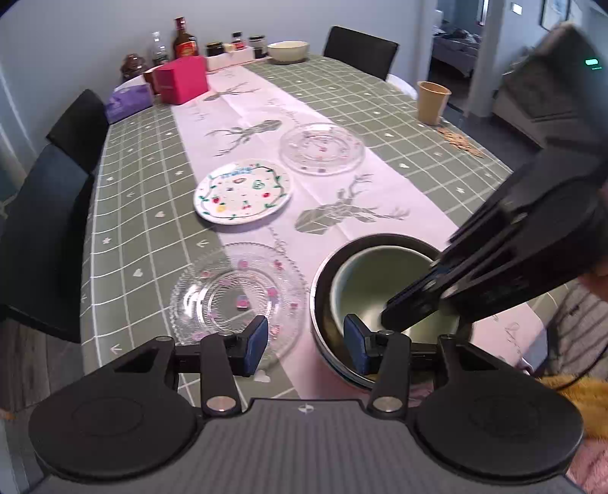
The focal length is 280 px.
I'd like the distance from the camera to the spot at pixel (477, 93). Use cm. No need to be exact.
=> 195 centimetres
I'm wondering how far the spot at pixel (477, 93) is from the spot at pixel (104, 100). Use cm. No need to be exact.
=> 280 centimetres
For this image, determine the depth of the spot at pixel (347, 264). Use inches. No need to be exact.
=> 8 inches
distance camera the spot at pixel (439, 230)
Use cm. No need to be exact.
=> 36 centimetres
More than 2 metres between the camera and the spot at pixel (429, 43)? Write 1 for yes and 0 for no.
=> 0
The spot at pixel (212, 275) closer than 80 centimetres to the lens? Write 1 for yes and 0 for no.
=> 1
